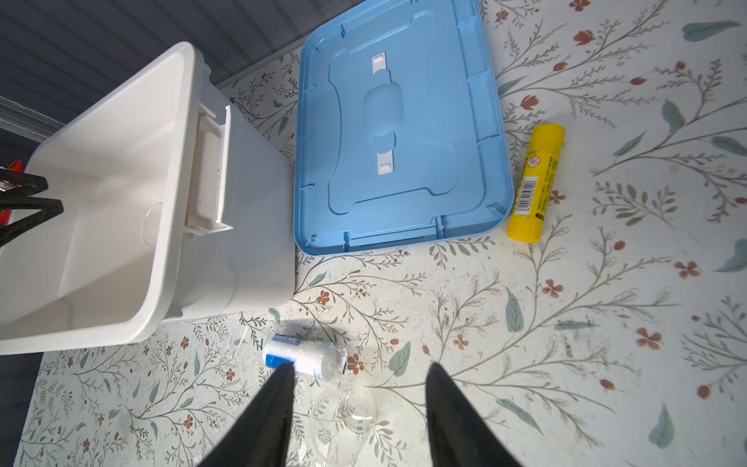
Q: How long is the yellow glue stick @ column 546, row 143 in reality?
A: Approx. 99 mm.
